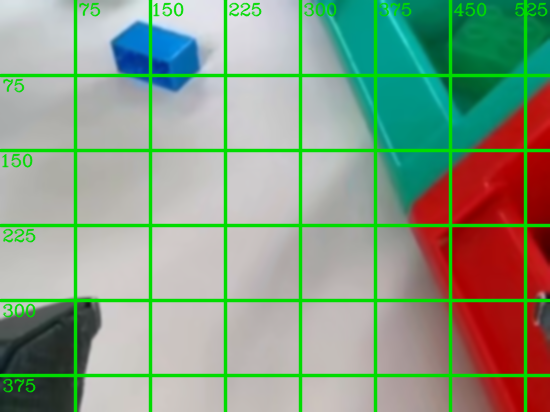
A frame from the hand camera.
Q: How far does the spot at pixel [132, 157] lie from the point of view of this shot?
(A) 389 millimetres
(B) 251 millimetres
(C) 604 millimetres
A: B
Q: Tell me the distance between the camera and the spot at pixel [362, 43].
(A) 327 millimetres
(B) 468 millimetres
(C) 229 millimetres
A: C
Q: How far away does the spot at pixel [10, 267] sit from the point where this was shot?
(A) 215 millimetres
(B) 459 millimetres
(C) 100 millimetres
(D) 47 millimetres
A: A
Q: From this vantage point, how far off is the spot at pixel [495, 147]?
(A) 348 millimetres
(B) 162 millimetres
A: B
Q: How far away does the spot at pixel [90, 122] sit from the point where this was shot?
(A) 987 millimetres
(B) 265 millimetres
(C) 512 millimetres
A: B
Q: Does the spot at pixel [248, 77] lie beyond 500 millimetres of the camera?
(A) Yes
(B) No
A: B
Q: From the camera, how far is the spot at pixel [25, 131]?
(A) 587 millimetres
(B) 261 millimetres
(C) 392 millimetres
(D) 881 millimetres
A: B
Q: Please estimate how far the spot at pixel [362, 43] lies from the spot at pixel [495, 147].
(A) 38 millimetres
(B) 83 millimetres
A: B
